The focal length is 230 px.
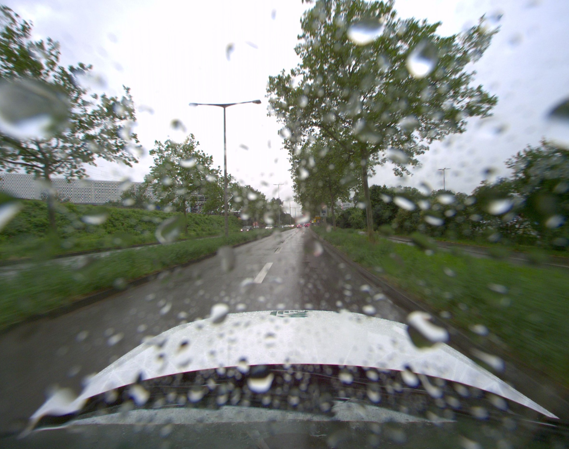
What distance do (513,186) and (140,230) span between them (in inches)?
1777

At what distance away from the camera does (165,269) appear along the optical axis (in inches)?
287

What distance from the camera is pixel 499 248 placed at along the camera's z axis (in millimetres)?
11282

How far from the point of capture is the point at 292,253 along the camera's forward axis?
1121 cm

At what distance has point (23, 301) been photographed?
363 cm

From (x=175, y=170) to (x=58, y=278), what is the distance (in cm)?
2276

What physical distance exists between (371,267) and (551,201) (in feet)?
27.6

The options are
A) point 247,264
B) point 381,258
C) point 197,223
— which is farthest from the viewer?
point 197,223

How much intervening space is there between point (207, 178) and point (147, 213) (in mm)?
25937

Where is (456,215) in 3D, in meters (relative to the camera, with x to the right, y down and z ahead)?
(12.22, -0.64, 16.60)

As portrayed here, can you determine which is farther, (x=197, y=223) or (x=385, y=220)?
(x=197, y=223)

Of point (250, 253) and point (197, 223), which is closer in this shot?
point (250, 253)

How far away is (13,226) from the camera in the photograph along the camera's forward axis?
935 inches

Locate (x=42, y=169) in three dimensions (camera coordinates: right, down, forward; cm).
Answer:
(-1549, -346, 1503)

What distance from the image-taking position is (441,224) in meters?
18.3

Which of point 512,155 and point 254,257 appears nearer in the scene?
point 254,257

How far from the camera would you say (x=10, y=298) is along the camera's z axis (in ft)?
12.0

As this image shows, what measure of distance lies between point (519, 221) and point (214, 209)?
139 feet

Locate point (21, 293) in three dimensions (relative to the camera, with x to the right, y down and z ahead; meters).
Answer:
(-4.25, 1.10, 3.83)

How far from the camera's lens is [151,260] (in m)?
7.27

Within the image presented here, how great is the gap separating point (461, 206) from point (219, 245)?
15.7m

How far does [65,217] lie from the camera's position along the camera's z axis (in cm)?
3046

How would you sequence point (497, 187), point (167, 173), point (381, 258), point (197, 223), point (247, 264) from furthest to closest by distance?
point (197, 223) > point (167, 173) > point (497, 187) > point (247, 264) > point (381, 258)
